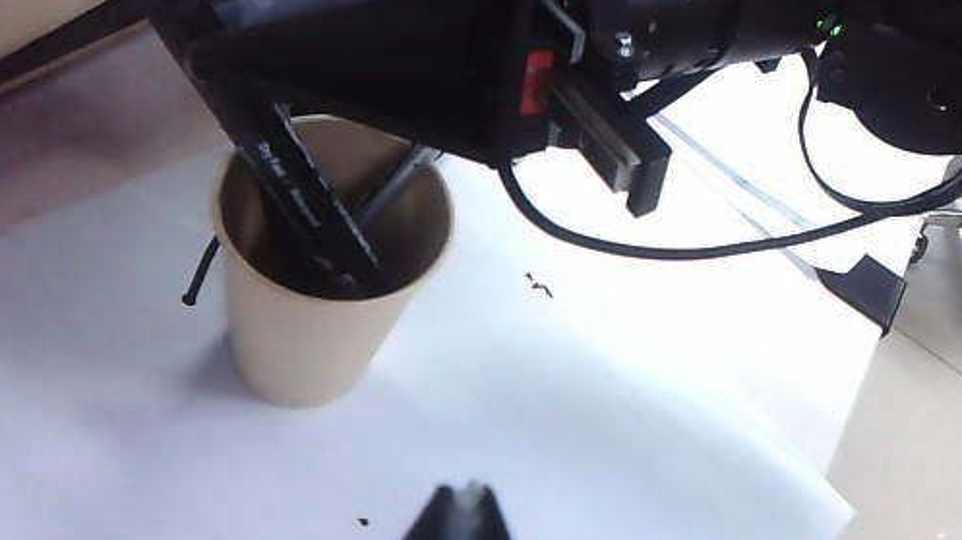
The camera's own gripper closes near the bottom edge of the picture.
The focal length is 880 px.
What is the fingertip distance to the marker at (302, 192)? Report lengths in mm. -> Approximately 178 millimeters.
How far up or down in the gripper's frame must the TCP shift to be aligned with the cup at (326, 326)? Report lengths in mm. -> In gripper coordinates, the vertical correction needed to align with the cup at (326, 326) is 98 millimeters down.
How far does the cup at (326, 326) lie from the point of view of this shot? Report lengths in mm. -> About 275 millimeters from the camera.
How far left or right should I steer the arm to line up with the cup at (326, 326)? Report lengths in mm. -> My estimate is 64 millimeters to the left.
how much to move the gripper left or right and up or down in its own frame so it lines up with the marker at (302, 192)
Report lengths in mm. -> You'd move 66 millimeters to the left and 53 millimeters down.
